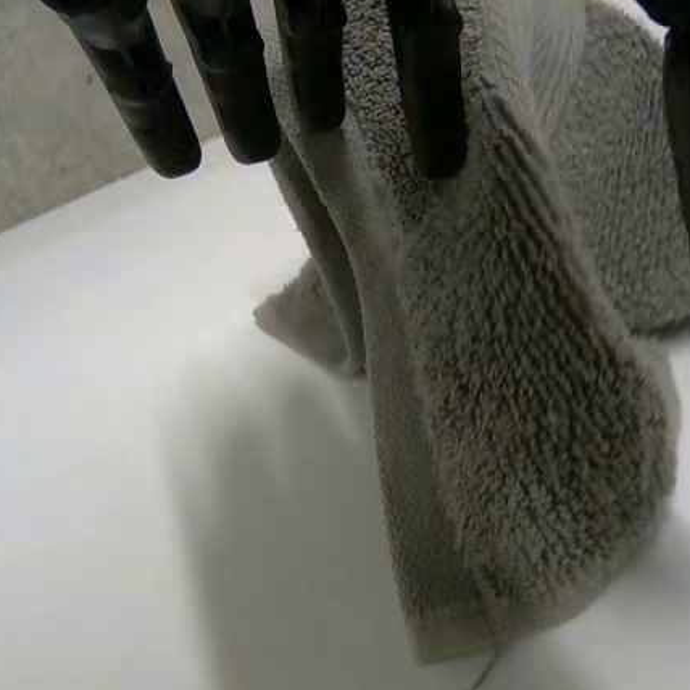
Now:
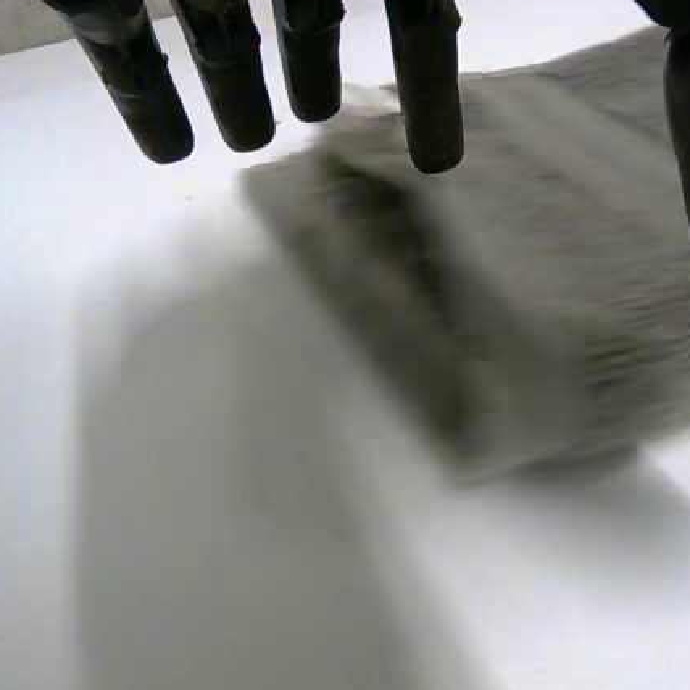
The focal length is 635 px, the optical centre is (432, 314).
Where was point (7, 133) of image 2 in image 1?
[42, 273]
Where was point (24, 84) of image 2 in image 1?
[53, 236]
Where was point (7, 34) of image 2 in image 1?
[37, 201]
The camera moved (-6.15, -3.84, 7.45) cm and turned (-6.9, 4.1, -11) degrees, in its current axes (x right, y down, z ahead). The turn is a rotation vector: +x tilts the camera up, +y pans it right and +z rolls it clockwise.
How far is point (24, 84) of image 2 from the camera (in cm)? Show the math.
In image 1: (53, 236)
Lens distortion: small
Corrected for the turn = (53, 236) rotated by (6.9, -4.1, 11) degrees = (7, 70)
Disparity in x = 7 - 24 = -17 px
Pixels from centre = 7 - 432 = -425 px
Depth = (focal length * move right - pixels from centre * move ahead) / disparity = (635 * (-6.15) - (-425) * 7.45) / (-17) = (-3905.25 - (-3166.25)) / (-17) = -739 / (-17) = 43.5 cm
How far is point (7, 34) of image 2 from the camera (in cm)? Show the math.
In image 1: (37, 201)
Lens distortion: small
Corrected for the turn = (37, 201) rotated by (6.9, -4.1, 11) degrees = (-6, 27)
Disparity in x = -6 - 7 = -13 px
Pixels from centre = -6 - 432 = -438 px
Depth = (focal length * move right - pixels from centre * move ahead) / disparity = (635 * (-6.15) - (-438) * 7.45) / (-13) = (-3905.25 - (-3263.1)) / (-13) = -642.15 / (-13) = 49.4 cm
